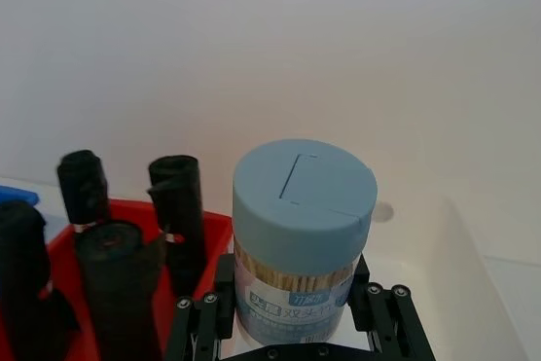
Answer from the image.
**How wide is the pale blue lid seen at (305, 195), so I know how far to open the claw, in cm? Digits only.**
4.0

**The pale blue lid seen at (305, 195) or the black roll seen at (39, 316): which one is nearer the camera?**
pale blue lid

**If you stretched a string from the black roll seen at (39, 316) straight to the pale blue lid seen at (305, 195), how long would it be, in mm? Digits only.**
306

